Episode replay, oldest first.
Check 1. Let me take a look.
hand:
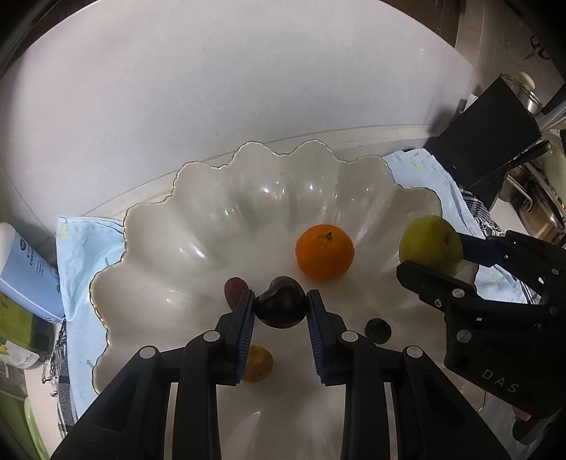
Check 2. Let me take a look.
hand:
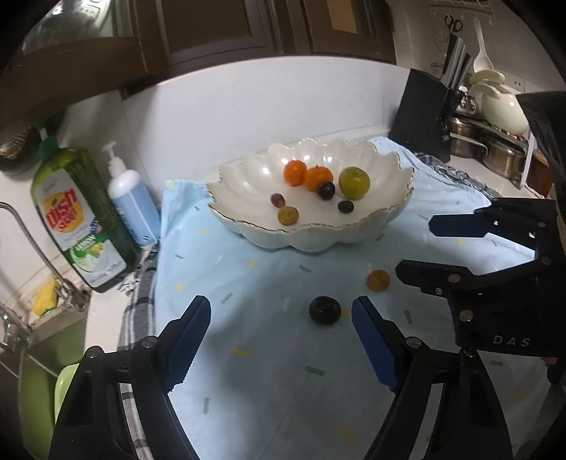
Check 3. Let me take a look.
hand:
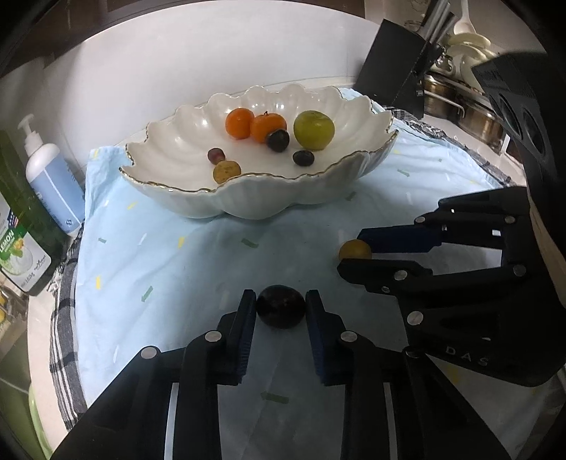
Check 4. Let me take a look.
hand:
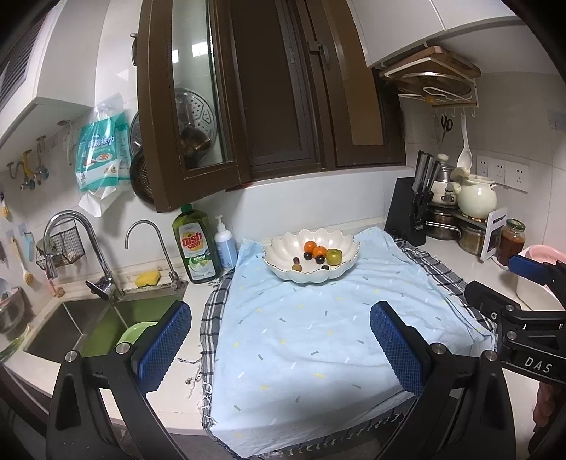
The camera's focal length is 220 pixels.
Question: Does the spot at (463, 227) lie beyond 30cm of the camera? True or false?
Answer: true

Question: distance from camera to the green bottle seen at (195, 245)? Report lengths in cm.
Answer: 60.5cm

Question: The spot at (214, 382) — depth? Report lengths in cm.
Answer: 31.5cm

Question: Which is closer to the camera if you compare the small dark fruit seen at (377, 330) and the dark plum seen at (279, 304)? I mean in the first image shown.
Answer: the dark plum

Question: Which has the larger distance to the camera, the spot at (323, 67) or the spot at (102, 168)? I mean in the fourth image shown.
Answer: the spot at (323, 67)

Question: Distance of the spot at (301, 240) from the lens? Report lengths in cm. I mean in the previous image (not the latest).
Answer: 16.6cm

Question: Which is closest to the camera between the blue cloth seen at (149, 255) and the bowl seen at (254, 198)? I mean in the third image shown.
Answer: the bowl

